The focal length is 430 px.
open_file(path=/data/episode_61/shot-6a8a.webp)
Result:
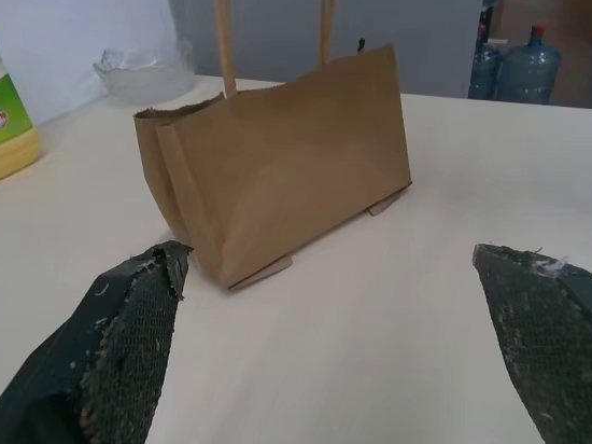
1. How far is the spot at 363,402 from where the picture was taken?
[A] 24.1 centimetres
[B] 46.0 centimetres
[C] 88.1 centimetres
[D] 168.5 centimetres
A
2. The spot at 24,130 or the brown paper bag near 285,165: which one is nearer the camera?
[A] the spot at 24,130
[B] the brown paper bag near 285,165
B
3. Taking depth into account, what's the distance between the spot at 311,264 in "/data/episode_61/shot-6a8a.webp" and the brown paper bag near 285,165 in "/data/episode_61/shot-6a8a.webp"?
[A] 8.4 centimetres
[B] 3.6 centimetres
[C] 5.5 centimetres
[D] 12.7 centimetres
A
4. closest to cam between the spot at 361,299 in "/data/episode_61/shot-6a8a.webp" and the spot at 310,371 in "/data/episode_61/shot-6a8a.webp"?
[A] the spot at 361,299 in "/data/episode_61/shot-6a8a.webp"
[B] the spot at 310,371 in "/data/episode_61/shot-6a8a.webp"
B
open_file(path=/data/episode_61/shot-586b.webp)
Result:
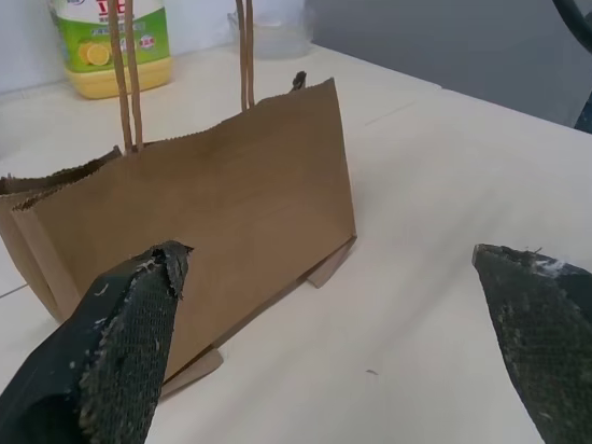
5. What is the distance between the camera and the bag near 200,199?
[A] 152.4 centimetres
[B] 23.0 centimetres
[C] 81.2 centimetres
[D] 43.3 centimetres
B
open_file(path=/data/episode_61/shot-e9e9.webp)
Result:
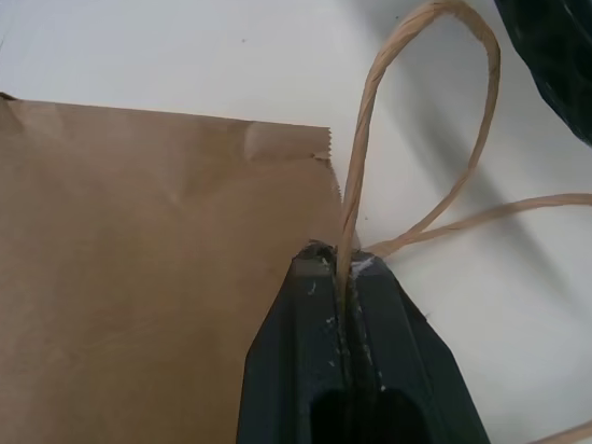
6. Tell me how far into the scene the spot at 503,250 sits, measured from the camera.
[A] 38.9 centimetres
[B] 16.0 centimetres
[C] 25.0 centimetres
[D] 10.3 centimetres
B
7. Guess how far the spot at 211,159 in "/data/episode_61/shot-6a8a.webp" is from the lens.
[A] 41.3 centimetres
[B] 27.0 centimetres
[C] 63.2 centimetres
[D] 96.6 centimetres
B
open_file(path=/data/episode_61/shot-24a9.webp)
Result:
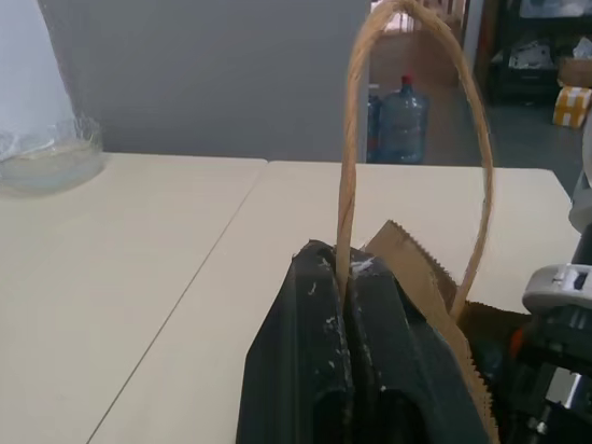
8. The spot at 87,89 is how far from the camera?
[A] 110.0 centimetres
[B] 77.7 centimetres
B
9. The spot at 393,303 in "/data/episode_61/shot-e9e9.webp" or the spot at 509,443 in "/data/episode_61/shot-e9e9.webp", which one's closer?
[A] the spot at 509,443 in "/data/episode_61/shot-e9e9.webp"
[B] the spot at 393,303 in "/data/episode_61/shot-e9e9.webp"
B
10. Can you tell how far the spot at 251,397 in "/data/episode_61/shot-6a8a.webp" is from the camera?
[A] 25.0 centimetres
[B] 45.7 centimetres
A
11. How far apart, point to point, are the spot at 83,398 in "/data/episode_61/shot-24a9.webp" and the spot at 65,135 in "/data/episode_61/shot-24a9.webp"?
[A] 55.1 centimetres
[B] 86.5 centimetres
A
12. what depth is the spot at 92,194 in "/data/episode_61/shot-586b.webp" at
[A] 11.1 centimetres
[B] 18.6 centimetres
B
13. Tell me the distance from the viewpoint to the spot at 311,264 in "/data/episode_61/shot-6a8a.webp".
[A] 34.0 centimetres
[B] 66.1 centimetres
A
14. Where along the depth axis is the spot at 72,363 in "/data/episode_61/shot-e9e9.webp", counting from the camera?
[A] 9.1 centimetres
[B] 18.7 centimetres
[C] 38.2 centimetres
A
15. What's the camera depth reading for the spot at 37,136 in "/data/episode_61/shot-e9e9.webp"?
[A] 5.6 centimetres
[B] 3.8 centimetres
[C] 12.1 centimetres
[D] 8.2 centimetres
C
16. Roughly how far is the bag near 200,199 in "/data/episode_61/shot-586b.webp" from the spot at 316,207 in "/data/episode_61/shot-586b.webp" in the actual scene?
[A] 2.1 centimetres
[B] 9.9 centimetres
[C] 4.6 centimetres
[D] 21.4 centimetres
B
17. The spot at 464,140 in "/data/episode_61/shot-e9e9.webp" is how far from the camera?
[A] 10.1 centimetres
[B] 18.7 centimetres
B
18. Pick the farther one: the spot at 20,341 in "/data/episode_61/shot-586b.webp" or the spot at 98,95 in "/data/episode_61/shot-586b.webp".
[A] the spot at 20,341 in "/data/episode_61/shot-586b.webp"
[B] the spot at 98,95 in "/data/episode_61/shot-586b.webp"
B
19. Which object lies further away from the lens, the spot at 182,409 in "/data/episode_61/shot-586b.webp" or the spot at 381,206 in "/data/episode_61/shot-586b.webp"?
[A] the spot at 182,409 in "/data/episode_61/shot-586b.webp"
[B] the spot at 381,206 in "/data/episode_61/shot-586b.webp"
B
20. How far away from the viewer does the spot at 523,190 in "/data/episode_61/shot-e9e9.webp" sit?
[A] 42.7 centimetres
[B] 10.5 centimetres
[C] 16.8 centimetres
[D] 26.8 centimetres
C
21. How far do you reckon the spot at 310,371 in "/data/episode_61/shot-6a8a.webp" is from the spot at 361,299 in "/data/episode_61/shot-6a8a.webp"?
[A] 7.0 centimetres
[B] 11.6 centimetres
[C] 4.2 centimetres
A
